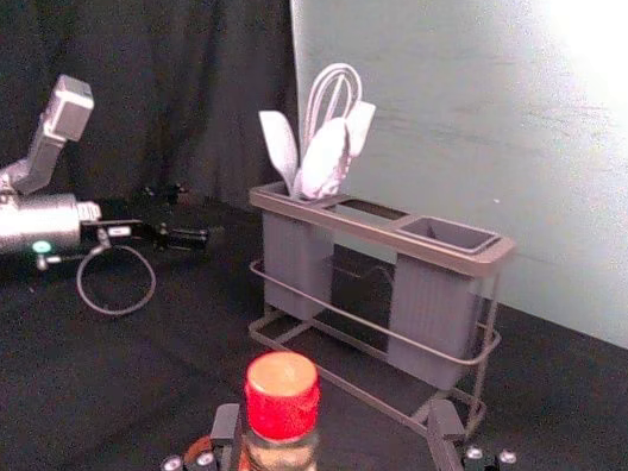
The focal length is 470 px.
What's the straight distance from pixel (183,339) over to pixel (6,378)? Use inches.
6.5 inches or so.
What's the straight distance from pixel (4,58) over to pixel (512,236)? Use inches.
36.4 inches or so.
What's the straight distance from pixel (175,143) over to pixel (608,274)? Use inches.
34.1 inches or so.
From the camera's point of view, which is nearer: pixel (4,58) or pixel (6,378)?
Pixel (6,378) is nearer.
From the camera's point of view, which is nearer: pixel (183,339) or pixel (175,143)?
Pixel (183,339) is nearer the lens.
